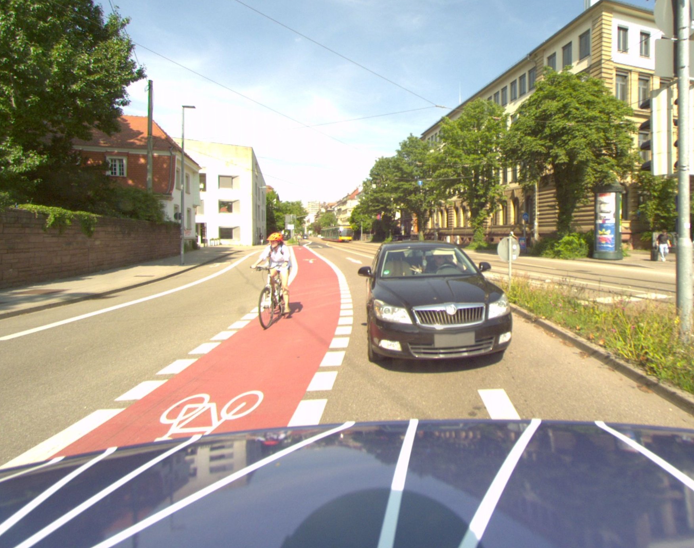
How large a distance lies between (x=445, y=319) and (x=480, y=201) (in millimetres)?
31008

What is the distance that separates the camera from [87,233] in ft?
54.4

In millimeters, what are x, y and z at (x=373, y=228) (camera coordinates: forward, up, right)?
(79061, 10091, 6601)

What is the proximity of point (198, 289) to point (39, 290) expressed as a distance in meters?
4.42

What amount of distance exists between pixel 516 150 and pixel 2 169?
78.8 ft

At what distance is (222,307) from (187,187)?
29311 mm

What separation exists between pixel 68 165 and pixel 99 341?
1874 centimetres

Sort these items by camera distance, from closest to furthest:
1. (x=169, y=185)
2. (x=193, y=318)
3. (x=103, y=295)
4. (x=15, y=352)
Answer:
(x=15, y=352)
(x=193, y=318)
(x=103, y=295)
(x=169, y=185)

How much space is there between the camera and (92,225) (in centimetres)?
1688

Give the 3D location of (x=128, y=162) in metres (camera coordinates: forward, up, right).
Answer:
(29.29, 8.26, -15.35)

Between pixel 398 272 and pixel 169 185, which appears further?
pixel 169 185

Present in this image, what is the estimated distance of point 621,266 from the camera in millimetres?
16594

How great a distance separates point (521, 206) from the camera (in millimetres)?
34863

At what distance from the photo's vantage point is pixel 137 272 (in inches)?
728

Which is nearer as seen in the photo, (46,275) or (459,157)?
(46,275)

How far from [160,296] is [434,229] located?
2045 inches

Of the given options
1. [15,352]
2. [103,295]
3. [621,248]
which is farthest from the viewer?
[621,248]

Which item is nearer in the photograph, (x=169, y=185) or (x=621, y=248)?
(x=621, y=248)

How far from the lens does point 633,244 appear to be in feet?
81.8

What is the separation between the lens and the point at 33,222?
45.0ft

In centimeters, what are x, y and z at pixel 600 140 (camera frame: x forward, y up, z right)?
(1716, 732, 1407)

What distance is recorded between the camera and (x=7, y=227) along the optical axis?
12723mm

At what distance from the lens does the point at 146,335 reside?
746 cm
